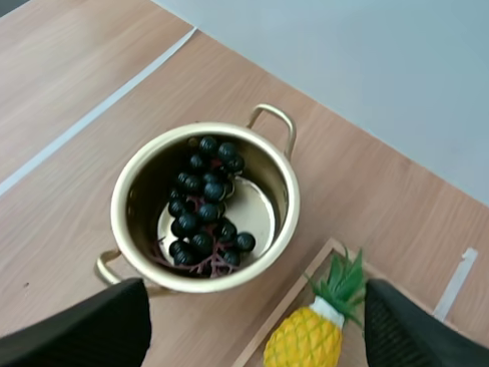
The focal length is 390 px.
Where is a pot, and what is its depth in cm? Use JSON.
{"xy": [263, 209], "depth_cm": 41.0}
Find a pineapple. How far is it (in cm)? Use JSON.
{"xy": [303, 347], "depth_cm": 29.8}
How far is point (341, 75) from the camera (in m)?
0.425
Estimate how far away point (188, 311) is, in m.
0.369
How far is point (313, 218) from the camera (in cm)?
41.9
